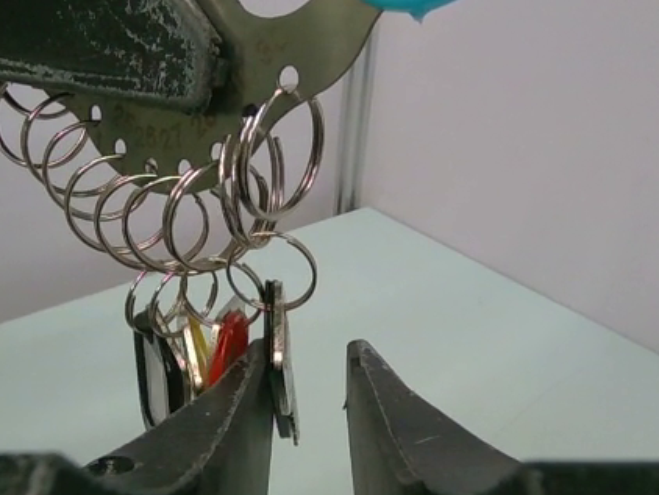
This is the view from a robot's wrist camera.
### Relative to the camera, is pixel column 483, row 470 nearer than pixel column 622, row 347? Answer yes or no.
yes

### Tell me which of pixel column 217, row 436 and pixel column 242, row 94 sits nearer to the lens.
pixel column 217, row 436

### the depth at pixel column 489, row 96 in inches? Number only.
30.6

